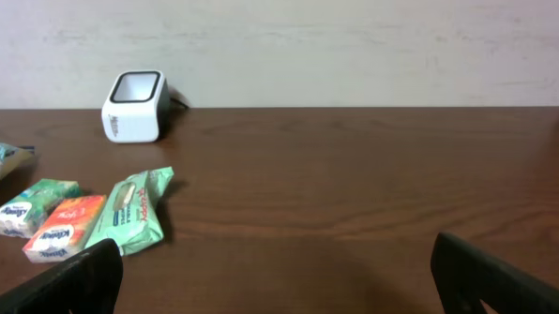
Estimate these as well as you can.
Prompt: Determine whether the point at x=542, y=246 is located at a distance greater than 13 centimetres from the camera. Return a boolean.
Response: true

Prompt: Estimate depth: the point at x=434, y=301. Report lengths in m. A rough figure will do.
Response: roughly 0.26 metres

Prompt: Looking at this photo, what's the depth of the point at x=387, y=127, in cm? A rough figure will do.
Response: roughly 53 centimetres

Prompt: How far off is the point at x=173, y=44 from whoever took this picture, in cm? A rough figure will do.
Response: roughly 55 centimetres

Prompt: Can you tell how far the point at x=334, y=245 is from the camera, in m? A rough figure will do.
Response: roughly 0.31 metres

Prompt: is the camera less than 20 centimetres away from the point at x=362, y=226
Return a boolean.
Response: false

